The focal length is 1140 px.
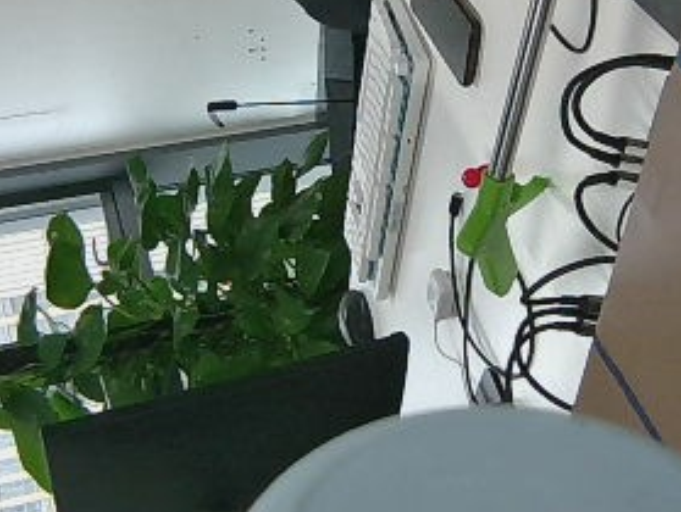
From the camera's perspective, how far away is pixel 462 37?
3.539 feet

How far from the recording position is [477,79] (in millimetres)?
1086

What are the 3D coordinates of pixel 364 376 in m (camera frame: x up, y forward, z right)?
(-0.105, 1.007, 0.022)

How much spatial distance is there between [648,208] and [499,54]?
0.381 meters

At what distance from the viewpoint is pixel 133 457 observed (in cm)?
97.4

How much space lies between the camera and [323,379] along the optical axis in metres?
0.989

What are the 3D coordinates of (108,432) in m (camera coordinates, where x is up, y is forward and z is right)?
(-0.141, 0.939, -0.186)

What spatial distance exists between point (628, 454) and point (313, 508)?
1.45 inches

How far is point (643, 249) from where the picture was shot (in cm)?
69.5

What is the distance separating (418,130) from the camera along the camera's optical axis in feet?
4.175

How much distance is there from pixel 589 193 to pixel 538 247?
15.6 cm

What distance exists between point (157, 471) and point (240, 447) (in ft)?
0.239

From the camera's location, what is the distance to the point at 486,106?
107.2 cm

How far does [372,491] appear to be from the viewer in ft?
0.425

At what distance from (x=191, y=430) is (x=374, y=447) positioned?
856 mm

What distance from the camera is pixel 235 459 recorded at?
3.375ft

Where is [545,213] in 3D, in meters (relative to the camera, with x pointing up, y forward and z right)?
(0.037, 0.975, 0.177)
